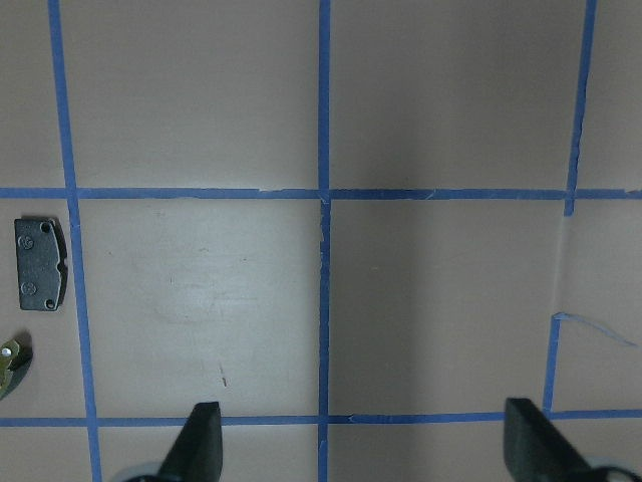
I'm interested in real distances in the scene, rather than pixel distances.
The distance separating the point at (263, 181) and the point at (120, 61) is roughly 7 in.
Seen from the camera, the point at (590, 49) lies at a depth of 17 in.
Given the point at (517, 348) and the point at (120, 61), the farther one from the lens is the point at (517, 348).
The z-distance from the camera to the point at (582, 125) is 18 in.
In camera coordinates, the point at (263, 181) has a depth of 18 in.
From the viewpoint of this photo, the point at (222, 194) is 18 in away.
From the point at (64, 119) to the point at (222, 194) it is 6 in.
